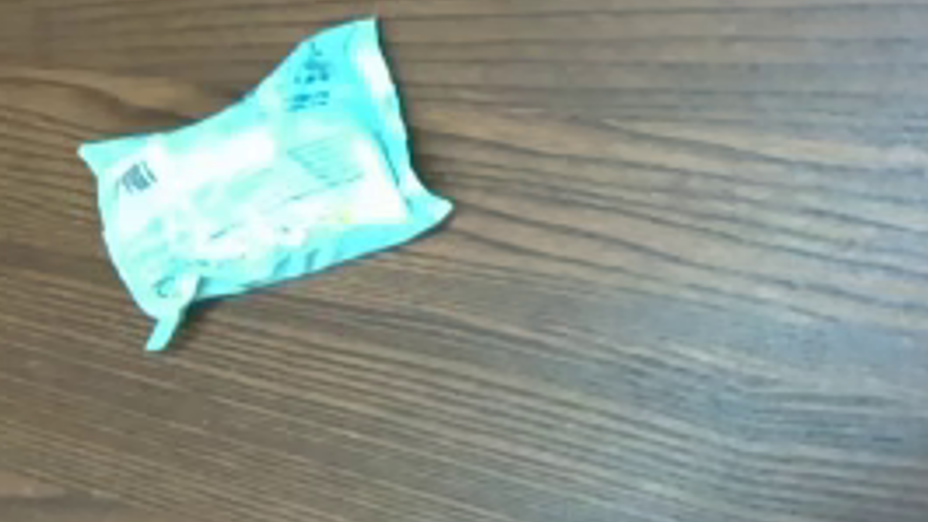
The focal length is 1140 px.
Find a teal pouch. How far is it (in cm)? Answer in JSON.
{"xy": [253, 194], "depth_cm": 37.7}
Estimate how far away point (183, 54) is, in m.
0.440
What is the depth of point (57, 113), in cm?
46.4
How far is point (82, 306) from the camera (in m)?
0.451
